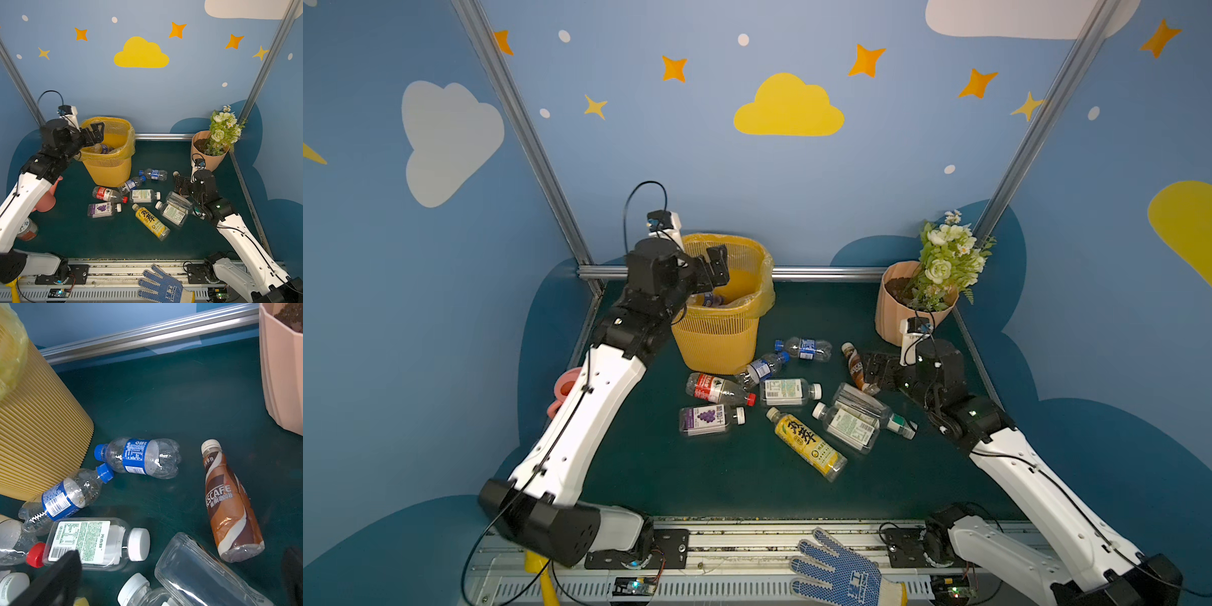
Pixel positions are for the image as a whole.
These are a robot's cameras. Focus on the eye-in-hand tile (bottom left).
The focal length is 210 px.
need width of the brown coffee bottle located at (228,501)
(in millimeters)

It measures about 54 mm.

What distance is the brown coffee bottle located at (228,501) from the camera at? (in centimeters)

The camera is 26.1 cm from the brown coffee bottle located at (228,501).

